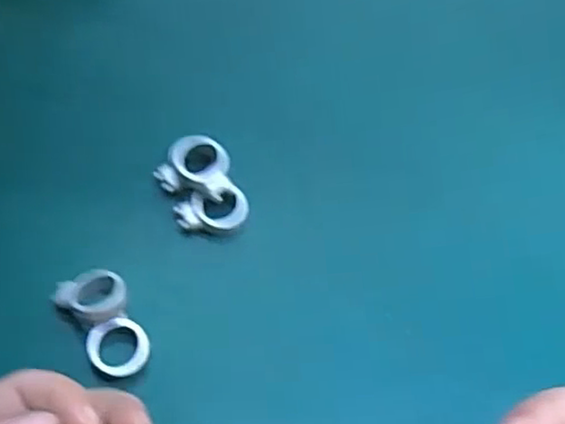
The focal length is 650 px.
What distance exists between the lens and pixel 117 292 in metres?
0.289

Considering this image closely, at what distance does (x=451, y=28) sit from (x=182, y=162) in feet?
0.928

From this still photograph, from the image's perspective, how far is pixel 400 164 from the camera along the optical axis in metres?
0.506

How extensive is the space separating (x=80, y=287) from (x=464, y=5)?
36.5 cm

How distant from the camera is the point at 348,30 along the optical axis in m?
0.506

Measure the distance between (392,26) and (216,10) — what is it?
13.7 centimetres

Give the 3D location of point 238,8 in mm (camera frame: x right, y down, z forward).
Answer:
(-34, -152, 482)

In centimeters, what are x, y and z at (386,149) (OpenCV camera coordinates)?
(7.9, -4.8, 50.9)

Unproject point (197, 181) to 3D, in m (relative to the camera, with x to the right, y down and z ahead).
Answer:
(-0.042, -0.015, 0.315)

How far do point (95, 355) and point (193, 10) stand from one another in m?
0.285

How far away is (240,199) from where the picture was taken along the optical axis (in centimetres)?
32.3

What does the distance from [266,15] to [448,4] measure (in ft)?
0.452

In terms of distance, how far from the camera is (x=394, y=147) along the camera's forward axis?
0.508 metres

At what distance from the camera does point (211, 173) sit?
319 mm

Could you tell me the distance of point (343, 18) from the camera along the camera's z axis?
1.655 ft

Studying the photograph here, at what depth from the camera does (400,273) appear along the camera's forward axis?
500mm

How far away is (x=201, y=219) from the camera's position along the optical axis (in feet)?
1.042

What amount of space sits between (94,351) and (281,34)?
30.6 cm
